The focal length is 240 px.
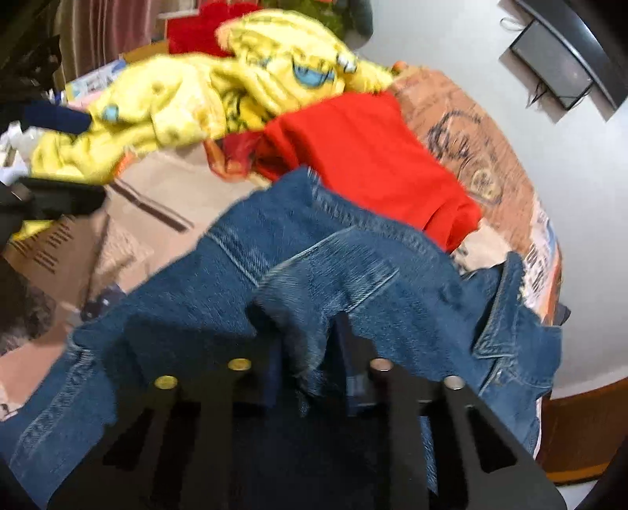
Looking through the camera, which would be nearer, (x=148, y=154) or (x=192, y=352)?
(x=192, y=352)

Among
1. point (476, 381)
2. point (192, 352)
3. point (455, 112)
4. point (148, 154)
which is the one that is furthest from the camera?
point (455, 112)

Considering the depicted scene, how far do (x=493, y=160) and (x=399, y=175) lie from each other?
359 millimetres

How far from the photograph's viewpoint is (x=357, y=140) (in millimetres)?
228

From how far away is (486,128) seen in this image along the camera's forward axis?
37.6 cm

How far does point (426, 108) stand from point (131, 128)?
0.455 meters

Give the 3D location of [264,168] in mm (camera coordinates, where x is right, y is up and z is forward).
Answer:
(-44, 97, 241)

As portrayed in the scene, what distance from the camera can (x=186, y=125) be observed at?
0.190 metres

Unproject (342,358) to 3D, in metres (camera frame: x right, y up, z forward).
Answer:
(0.013, -0.035, 0.080)

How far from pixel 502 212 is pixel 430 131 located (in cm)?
20.3

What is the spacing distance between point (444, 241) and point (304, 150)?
15.5 cm

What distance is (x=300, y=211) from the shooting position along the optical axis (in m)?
0.158

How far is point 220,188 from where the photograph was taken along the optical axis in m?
0.208

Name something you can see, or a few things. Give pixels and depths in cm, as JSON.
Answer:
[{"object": "blue denim jacket", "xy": [274, 254], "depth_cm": 13.7}]

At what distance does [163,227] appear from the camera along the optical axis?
153 mm

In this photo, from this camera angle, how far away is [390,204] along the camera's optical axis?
215 mm

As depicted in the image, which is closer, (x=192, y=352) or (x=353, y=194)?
(x=192, y=352)

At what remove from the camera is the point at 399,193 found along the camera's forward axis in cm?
22.7
